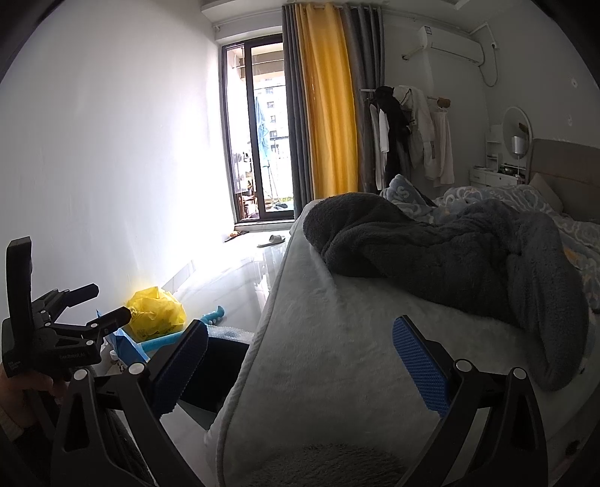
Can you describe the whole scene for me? A bed with a dark grey blanket and patterned bedding fills the right side of the room, with clothes hanging near the far wall. On the left, a yellow plastic bag sits on a shiny floor beside a white wall. Bright daylight comes through a glass door framed by grey and yellow curtains at the back.
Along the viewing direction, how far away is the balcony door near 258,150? 2.30m
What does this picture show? It shows a room with a large bed covered in rumpled bedding, seen from behind a pair of black gripper jaws.
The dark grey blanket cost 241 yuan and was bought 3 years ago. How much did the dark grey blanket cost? 241 yuan
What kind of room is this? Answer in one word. Bedroom
